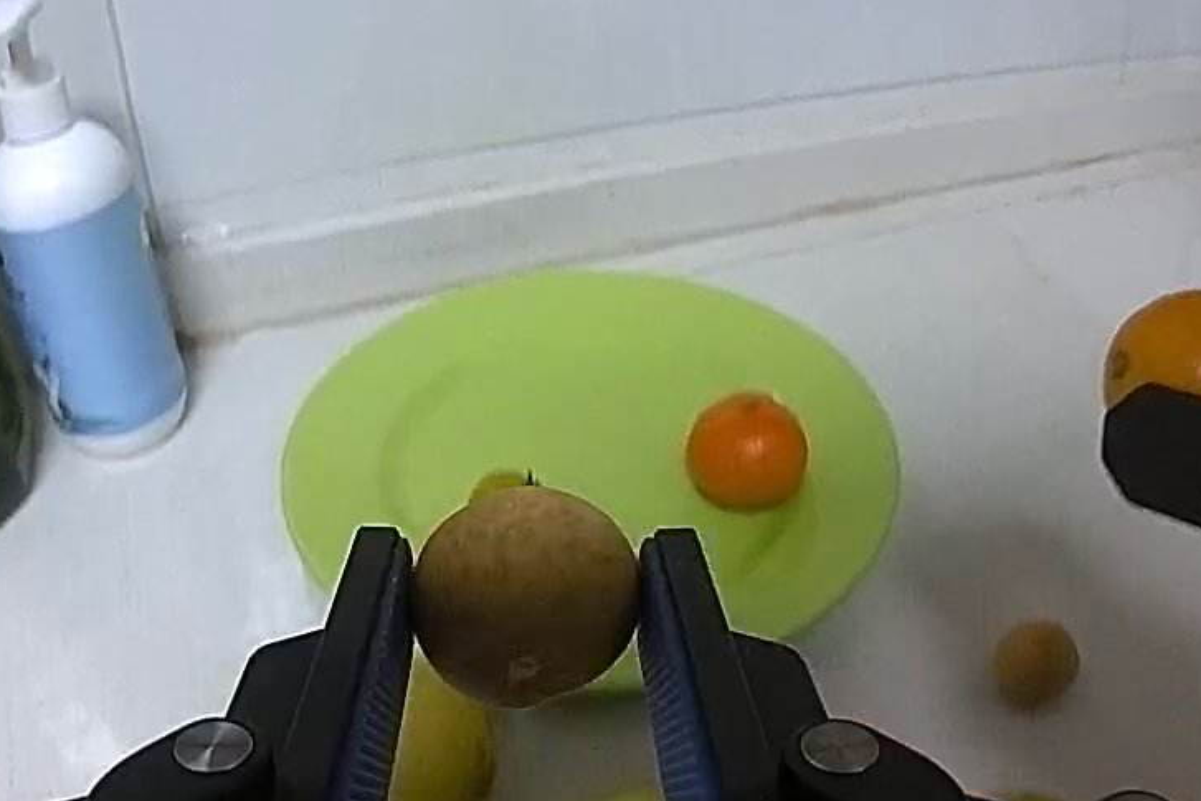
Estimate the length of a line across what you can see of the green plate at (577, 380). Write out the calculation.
Physical size ≈ 22.3 cm
Opposite edges: (298, 413), (897, 476)
Size in the image = sqrt((897 - 298)^2 + (476 - 413)^2) = 602 px
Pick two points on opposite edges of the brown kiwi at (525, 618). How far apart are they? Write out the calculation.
Physical size ≈ 2.5 cm
Opposite edges: (525, 486), (525, 706)
Size in the image = 706 - 486 = 220 px
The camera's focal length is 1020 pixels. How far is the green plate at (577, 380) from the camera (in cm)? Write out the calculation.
Depth = focal length * physical size / size in the image = 1020 * 22.3 / 602 = 37.8 cm
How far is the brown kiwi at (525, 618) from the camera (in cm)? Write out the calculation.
Depth = focal length * physical size / size in the image = 1020 * 2.5 / 220 = 11.6 cm
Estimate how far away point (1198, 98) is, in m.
0.592
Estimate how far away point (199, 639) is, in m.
0.313
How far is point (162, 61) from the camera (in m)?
0.406
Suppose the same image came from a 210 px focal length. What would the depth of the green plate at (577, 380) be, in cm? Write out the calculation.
Depth = focal length * physical size / size in the image = 210 * 22.3 / 602 = 7.8 cm
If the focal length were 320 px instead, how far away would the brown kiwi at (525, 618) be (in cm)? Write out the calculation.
Depth = focal length * physical size / size in the image = 320 * 2.5 / 220 = 3.6 cm
